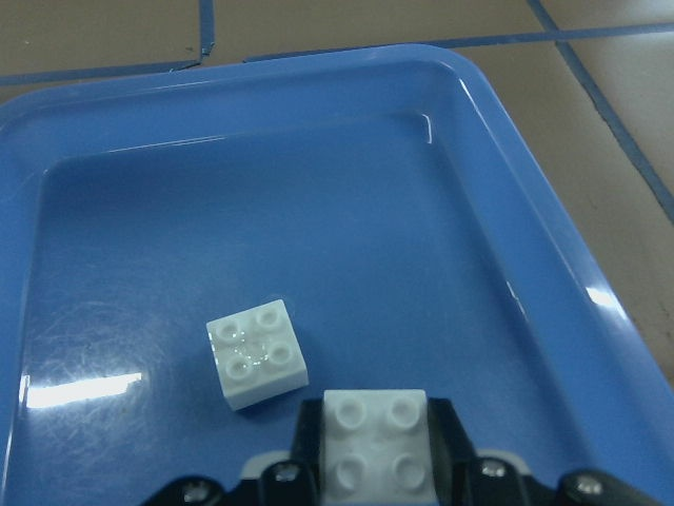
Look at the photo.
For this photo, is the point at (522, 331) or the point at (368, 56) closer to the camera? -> The point at (522, 331)
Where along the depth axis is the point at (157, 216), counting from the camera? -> 248 mm
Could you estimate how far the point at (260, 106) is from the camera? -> 273 mm
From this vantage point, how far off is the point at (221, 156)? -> 271 mm
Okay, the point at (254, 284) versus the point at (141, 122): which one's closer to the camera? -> The point at (254, 284)
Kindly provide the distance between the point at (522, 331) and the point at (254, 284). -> 122 mm
